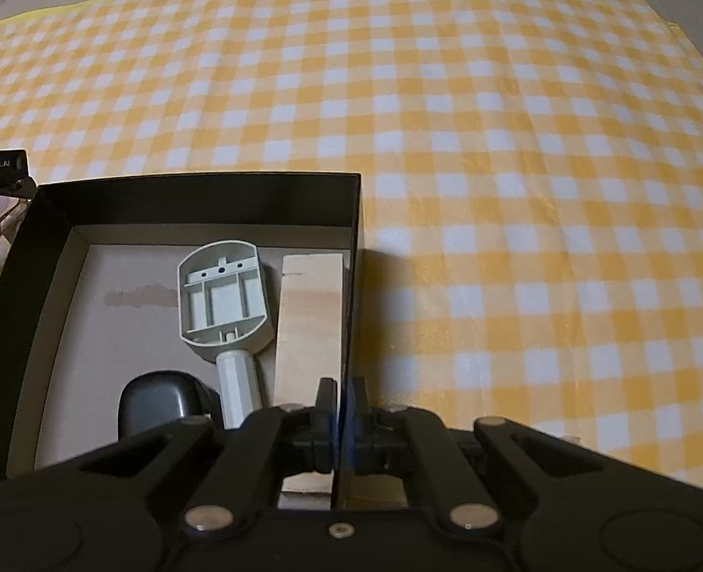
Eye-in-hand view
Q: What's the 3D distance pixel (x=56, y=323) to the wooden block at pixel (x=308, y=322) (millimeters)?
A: 167 millimetres
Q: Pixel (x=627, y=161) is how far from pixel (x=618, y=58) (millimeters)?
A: 141 millimetres
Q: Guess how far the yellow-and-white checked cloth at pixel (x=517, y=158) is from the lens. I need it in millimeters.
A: 284 millimetres
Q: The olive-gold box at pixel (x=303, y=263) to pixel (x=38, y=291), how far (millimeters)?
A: Not found
